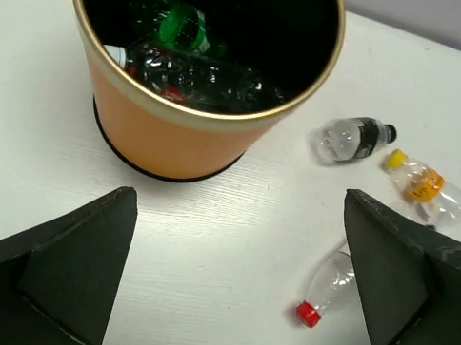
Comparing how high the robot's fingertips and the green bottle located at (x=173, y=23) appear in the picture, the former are lower.
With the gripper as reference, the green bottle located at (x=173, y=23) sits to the left.
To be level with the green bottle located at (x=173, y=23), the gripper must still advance 31.6 centimeters.
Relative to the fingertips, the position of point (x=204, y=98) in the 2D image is higher.
